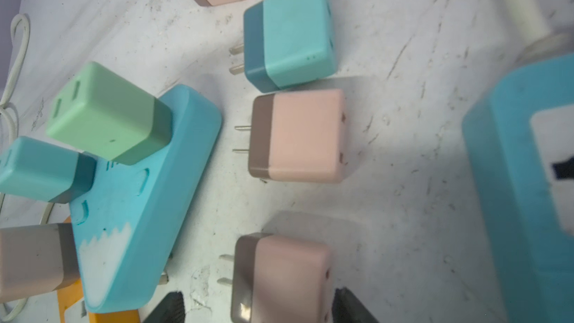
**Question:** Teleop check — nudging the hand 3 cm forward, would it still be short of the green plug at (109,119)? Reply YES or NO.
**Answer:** YES

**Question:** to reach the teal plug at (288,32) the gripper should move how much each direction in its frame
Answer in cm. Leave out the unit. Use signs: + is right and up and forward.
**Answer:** +1.8, +9.1, +7.3

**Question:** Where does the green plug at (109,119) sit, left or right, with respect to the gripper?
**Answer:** left

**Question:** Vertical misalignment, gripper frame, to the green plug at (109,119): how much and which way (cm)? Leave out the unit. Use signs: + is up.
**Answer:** +5.6

